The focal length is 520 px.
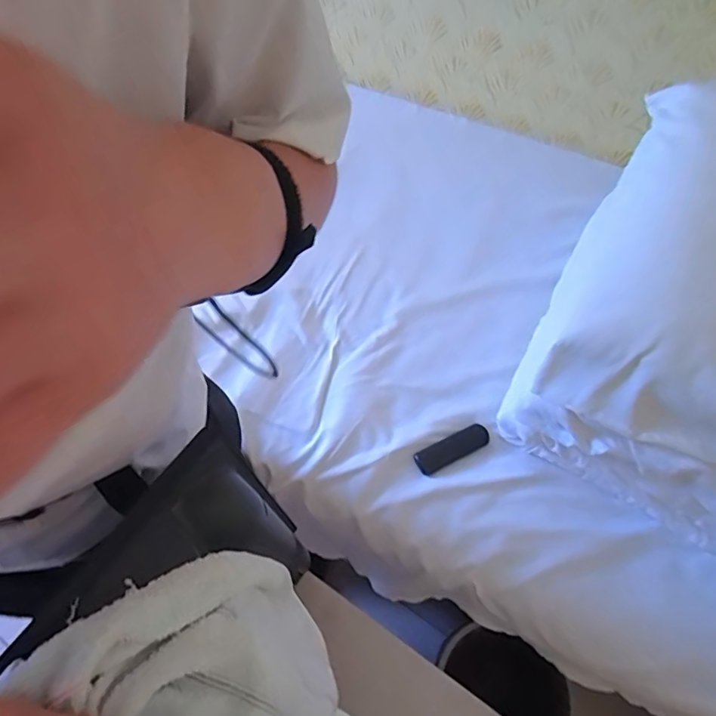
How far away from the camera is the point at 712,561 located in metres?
0.834

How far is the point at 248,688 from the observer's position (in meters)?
0.318

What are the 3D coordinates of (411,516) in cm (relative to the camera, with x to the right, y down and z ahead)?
(9.1, 27.0, 88.2)

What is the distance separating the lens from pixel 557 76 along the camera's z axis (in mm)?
1132

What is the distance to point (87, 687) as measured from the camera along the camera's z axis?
0.950ft

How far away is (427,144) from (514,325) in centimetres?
55.3

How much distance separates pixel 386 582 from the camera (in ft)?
3.146

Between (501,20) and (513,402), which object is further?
(501,20)

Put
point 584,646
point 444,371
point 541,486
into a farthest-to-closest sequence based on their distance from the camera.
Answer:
point 444,371, point 541,486, point 584,646

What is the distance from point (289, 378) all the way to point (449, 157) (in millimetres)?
704

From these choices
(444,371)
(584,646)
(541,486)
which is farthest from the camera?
(444,371)

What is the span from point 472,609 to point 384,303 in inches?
23.86

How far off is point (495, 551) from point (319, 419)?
382 millimetres

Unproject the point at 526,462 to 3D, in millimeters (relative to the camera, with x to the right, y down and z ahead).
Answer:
(303, 188, 929)

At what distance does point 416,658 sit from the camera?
28.37 inches

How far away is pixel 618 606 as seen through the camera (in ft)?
2.670

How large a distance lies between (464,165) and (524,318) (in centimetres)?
45.3

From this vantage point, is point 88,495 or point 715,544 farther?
point 715,544

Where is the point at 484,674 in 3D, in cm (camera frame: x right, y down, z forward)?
(23.8, 59.7, 97.4)

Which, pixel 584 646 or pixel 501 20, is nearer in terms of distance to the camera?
pixel 584 646

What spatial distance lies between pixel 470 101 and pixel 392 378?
2.410 feet

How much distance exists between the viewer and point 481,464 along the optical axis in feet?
3.009

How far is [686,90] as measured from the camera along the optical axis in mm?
827
